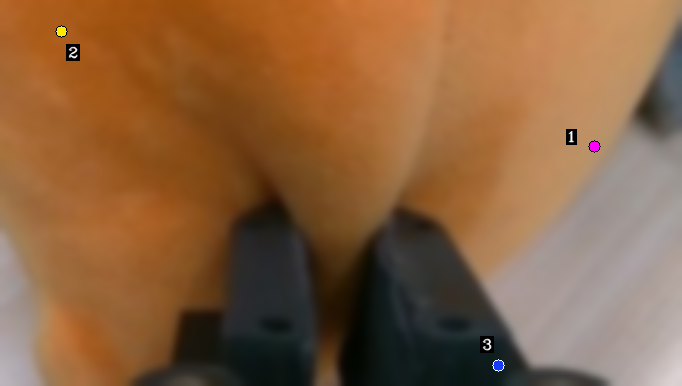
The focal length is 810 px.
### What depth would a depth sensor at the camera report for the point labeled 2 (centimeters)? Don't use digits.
nine centimetres

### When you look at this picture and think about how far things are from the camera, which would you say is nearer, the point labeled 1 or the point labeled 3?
the point labeled 3

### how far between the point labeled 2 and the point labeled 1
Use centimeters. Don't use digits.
eight centimetres

